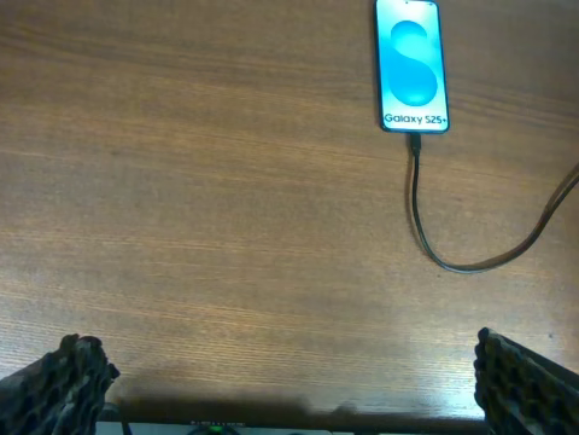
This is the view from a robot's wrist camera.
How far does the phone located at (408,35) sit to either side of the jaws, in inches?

right 4.9

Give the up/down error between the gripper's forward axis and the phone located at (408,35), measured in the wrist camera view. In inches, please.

up 2.5

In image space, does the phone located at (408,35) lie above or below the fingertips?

above

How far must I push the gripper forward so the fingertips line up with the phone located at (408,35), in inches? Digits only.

16.0

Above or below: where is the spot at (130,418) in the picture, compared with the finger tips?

below

